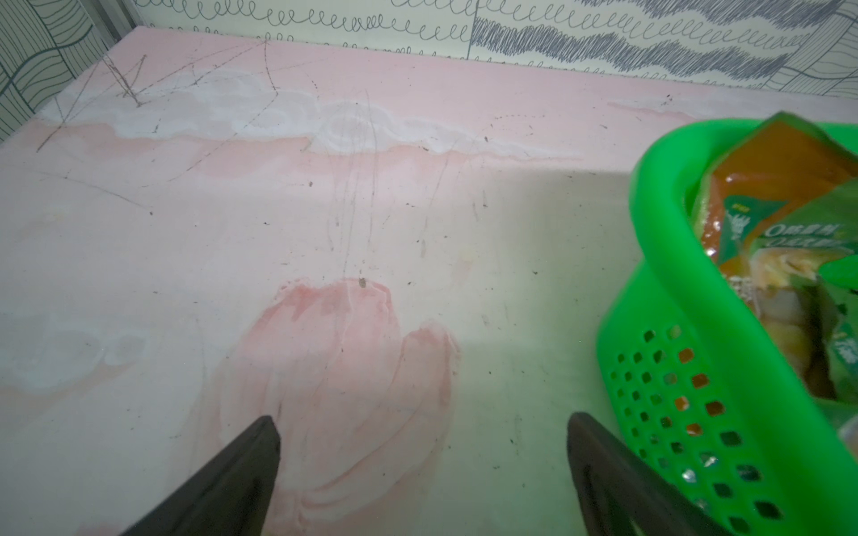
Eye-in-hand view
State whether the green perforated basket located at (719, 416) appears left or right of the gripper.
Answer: The answer is right.
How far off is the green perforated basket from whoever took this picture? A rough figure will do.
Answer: Approximately 90 millimetres.
